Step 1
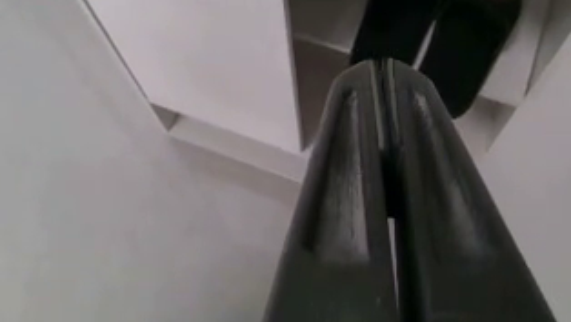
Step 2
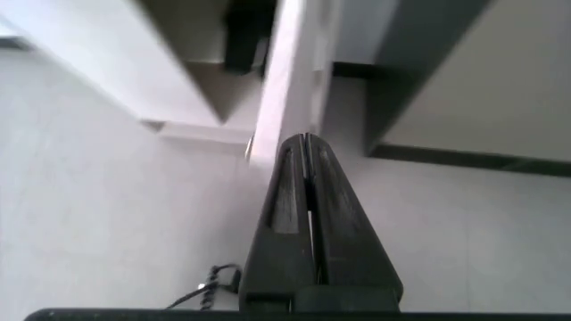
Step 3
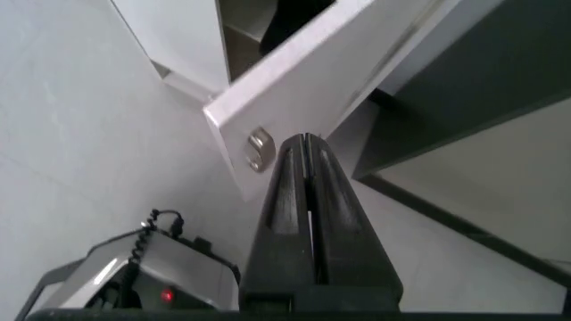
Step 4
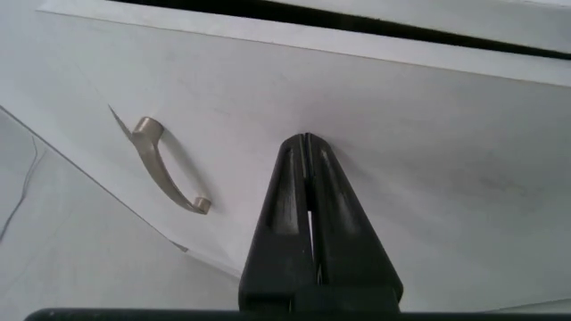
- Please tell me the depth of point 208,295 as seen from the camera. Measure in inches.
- ~33.4 in
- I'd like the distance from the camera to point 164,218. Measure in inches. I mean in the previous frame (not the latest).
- ~38.0 in
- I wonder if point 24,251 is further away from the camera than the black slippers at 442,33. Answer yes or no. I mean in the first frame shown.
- Yes
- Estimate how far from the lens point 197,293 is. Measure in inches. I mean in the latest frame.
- ~33.4 in
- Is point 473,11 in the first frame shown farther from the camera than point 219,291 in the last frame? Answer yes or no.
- No
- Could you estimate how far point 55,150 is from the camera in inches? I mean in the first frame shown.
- ~43.5 in
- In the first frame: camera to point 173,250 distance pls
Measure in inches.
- ~40.0 in
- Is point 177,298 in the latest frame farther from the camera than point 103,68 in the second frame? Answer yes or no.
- Yes
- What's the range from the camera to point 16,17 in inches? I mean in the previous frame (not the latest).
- ~37.3 in
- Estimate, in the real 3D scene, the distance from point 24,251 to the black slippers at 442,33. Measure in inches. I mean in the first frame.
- ~30.4 in
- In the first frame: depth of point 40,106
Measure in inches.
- ~44.8 in
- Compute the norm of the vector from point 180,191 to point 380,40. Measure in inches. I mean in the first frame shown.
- ~18.8 in
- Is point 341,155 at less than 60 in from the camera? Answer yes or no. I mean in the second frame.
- Yes
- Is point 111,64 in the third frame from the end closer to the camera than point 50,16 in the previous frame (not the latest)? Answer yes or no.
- Yes
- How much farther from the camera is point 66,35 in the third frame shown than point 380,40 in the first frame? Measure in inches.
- 9.6 in
